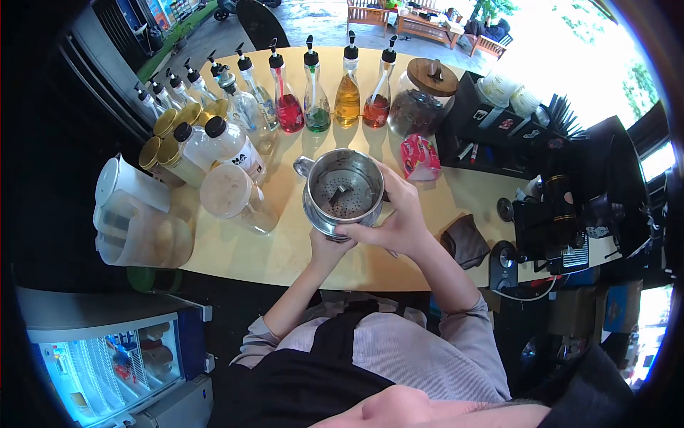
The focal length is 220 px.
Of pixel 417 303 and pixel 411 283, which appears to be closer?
pixel 411 283

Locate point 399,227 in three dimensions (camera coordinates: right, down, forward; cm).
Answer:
(5.9, 0.8, 23.8)

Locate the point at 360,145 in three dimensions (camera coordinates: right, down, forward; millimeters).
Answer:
(38, -203, 563)

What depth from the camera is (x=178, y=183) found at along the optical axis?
1.673 ft

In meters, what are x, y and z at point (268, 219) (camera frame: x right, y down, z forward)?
(-0.187, -0.004, 0.501)

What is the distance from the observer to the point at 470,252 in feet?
1.666

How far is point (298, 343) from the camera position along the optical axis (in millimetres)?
274

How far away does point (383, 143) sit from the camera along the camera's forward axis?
57.2 cm

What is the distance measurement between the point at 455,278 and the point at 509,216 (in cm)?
42.7

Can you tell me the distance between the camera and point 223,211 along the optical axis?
0.992 ft

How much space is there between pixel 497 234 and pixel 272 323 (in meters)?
0.634

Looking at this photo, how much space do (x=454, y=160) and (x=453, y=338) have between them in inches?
17.33

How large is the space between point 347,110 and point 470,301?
0.513 metres

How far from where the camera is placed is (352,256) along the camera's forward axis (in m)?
0.510

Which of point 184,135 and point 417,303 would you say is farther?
point 417,303

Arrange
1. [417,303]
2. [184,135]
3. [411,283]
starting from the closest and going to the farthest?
1. [184,135]
2. [411,283]
3. [417,303]

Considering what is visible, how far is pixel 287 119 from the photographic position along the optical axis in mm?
507

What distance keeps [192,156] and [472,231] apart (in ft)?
2.350

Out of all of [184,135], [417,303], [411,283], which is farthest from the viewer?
[417,303]

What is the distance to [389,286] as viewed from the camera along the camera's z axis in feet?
1.615

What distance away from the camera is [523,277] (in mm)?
489

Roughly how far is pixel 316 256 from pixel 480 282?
44.1cm
